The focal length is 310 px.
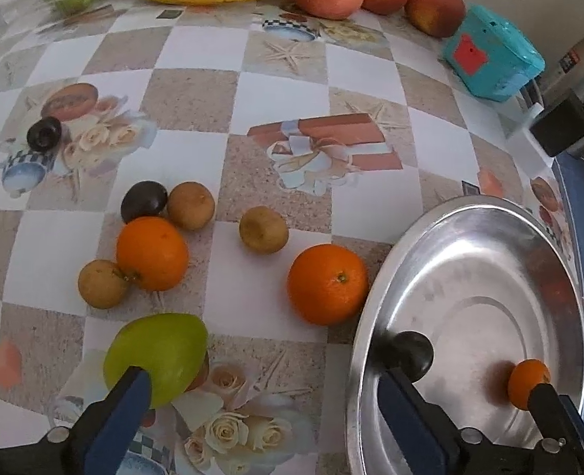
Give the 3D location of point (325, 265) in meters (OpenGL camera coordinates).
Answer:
(0.015, -0.012, -0.142)

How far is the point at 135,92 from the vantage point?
0.193 metres

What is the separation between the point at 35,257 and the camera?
14.4 cm

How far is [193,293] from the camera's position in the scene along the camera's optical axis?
15.7 centimetres

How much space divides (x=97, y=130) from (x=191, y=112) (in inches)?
2.66

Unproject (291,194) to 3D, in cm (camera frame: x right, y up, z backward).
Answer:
(0.0, 2.5, -18.6)

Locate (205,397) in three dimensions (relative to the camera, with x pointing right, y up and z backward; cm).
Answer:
(-4.3, -8.0, -14.0)

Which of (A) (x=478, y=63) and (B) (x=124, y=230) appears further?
(A) (x=478, y=63)

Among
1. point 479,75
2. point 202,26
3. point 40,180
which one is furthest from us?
point 479,75

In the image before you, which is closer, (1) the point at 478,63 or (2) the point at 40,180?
(2) the point at 40,180

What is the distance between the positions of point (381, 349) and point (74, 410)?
173 millimetres

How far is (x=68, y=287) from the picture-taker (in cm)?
14.3

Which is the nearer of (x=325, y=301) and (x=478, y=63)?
(x=325, y=301)

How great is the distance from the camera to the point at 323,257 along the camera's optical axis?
14.4cm

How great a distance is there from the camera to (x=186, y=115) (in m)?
0.193

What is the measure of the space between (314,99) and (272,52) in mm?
61

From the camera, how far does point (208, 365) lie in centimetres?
14.6

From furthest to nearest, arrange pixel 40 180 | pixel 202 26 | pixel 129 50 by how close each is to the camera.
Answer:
1. pixel 202 26
2. pixel 129 50
3. pixel 40 180

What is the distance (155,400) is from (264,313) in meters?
0.071

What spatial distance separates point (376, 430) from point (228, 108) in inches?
8.69

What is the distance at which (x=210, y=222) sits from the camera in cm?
17.2

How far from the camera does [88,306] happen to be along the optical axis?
14.2cm

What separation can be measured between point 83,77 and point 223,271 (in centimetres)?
20.4
